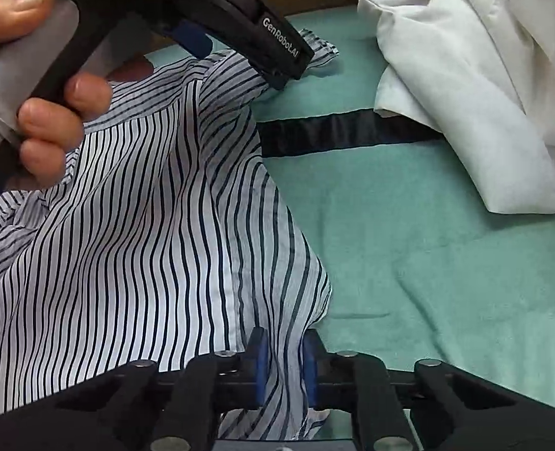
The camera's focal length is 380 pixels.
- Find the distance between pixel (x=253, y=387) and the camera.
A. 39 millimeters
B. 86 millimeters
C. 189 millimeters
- B
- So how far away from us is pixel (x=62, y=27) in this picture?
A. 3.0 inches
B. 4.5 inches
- B
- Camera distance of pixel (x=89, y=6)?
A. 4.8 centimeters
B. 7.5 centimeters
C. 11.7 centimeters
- C
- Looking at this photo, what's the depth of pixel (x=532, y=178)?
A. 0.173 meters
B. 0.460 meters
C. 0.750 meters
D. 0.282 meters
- A
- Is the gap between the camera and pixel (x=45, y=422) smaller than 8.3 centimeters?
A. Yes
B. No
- A
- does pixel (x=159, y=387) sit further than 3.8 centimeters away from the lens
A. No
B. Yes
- B
